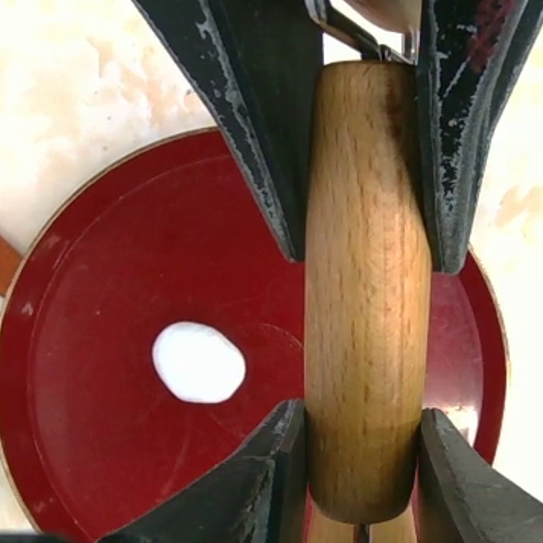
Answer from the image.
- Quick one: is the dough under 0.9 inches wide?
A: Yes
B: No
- B
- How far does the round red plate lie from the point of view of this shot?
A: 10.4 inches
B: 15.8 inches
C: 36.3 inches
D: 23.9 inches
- B
